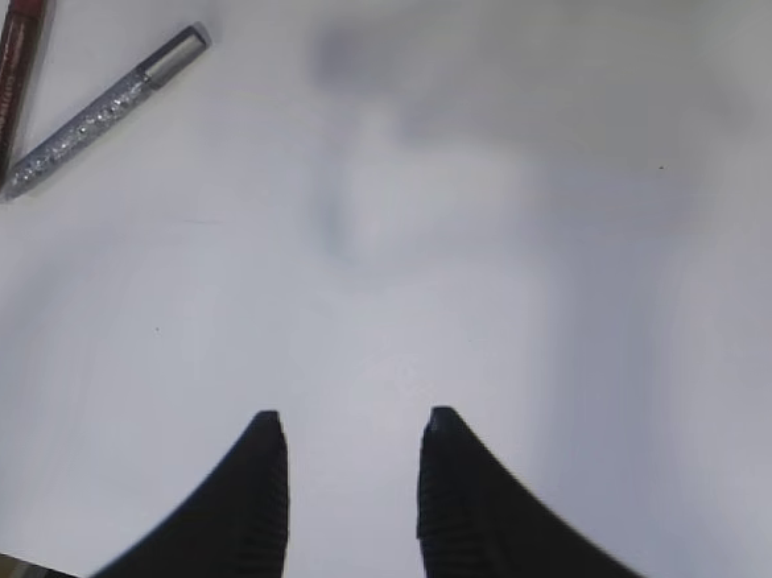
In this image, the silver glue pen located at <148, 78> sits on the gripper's left.
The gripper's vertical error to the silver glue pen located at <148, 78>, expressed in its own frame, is 3.9 cm up.
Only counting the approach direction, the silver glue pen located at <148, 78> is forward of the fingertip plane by 22.1 cm.
